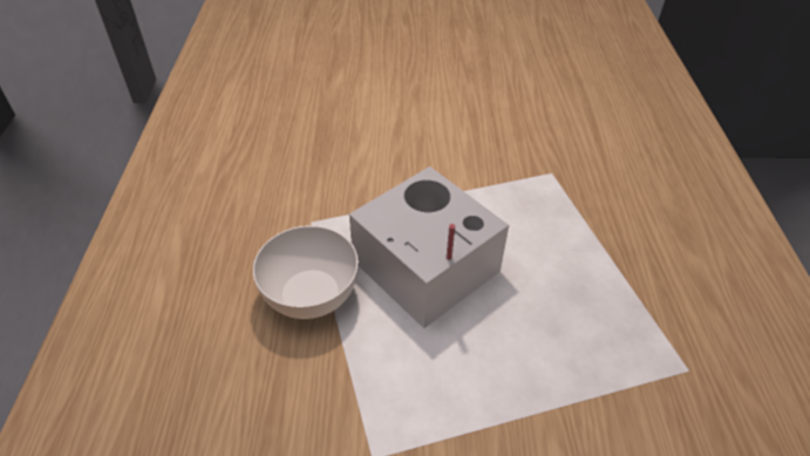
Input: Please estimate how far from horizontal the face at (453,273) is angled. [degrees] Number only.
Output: 89
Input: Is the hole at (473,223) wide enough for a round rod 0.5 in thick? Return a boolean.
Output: True
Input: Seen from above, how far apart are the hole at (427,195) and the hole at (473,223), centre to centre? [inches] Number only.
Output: 2.4
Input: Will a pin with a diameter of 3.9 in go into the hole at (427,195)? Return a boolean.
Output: False
